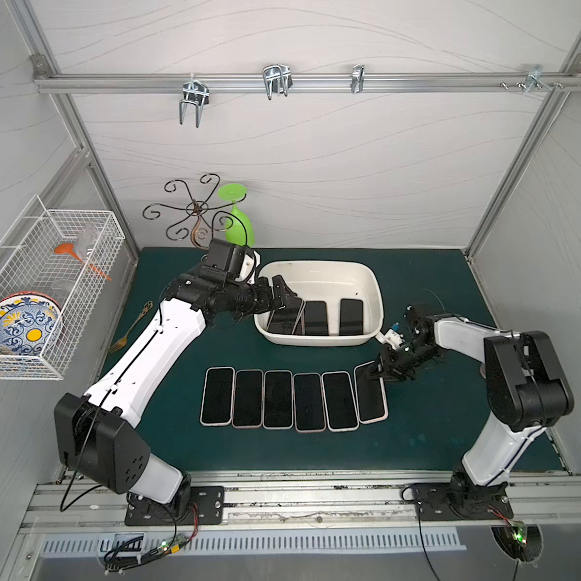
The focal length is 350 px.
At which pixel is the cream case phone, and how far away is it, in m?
(338, 392), 0.904 m
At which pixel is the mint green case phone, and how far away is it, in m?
(277, 400), 0.890 m
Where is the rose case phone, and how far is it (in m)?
(249, 386), 0.920 m
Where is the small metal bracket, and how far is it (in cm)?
(357, 85), 79.6 cm
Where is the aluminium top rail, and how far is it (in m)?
(42, 79), 0.779 m
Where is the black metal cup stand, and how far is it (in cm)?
(175, 232), 82.7 cm
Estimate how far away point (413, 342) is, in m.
0.82
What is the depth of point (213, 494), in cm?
75.7
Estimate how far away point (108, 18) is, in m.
0.76
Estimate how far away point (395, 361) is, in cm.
83.5
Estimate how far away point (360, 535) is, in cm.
72.0
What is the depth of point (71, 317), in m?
0.63
